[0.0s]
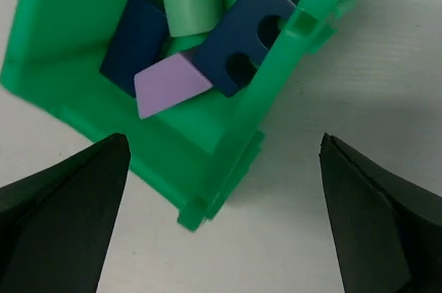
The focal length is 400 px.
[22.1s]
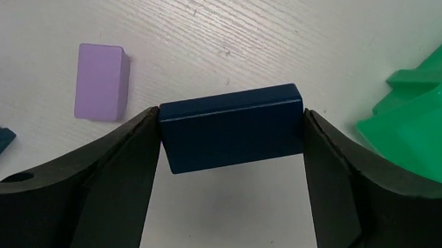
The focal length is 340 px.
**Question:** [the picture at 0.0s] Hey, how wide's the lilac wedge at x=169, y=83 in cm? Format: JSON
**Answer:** {"result_cm": 2.5}

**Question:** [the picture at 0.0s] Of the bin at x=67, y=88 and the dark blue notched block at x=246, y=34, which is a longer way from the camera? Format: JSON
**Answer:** {"result": "bin"}

